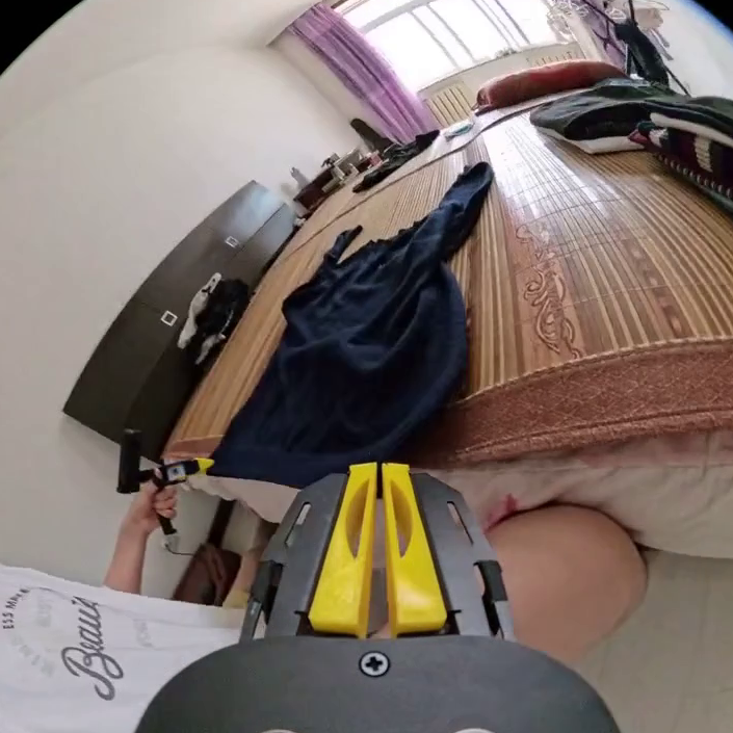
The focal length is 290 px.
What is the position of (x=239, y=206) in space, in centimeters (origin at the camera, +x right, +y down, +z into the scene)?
(-104.8, -137.5, 219.7)

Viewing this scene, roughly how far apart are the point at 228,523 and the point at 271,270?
167.5 cm

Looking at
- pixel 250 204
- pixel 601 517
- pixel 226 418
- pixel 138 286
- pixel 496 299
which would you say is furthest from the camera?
pixel 250 204

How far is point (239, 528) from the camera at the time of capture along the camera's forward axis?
1562 millimetres

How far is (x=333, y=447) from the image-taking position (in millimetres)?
368

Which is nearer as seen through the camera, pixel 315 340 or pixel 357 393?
pixel 357 393

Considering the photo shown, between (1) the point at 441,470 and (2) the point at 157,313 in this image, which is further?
(2) the point at 157,313

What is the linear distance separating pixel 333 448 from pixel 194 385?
1630 mm

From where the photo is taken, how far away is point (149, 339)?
1.525m

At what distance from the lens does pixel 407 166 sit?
1.191m

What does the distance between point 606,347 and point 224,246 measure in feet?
7.857

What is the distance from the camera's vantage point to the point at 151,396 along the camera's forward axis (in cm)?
145.5

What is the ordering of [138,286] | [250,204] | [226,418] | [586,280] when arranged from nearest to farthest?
[586,280] → [226,418] → [138,286] → [250,204]

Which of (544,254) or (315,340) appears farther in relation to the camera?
(315,340)

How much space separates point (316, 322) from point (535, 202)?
46.4 centimetres

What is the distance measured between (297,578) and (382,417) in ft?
0.919

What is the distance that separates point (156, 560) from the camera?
1.306 m

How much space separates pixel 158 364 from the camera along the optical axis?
60.17 inches

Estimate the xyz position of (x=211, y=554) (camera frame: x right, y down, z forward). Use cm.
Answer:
(-93.1, 103.4, 132.2)

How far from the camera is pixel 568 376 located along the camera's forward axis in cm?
19.0

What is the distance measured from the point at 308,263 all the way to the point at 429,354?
93.9 centimetres

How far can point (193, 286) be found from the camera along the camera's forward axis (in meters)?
1.796

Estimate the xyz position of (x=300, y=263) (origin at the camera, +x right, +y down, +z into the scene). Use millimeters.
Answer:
(-284, -455, 1250)
